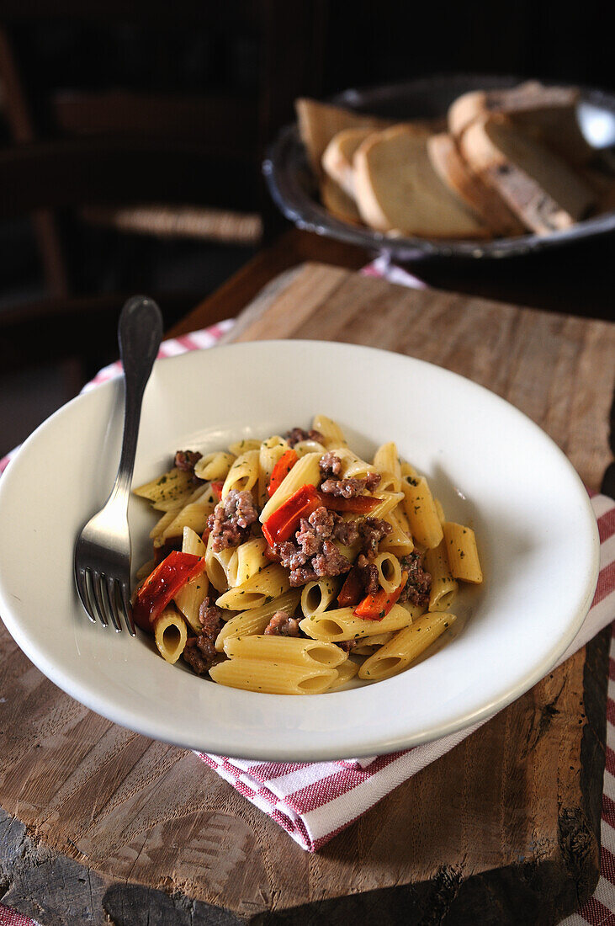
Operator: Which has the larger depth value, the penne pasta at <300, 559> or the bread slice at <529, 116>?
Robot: the bread slice
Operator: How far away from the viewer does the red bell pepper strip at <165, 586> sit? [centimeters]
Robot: roughly 54.4 centimeters
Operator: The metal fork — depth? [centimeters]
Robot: roughly 56.2 centimeters
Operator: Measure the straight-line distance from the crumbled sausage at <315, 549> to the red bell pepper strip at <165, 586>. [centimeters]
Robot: roughly 6.9 centimeters
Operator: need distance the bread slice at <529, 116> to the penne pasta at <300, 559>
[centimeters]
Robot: roughly 55.0 centimeters
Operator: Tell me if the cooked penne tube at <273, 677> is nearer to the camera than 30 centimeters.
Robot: no
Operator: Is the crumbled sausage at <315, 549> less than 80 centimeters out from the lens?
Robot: yes
